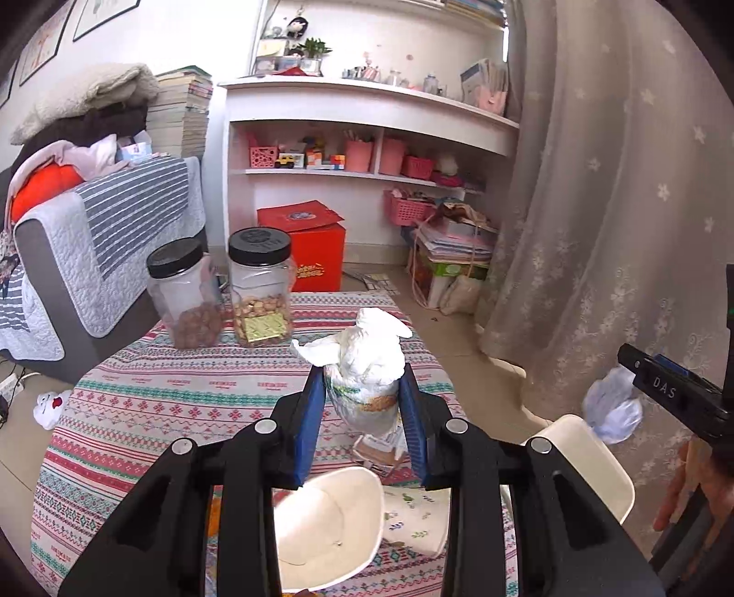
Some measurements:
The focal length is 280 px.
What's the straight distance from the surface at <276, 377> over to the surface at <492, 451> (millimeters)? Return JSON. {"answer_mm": 352}
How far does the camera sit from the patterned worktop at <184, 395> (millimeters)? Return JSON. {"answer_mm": 314}
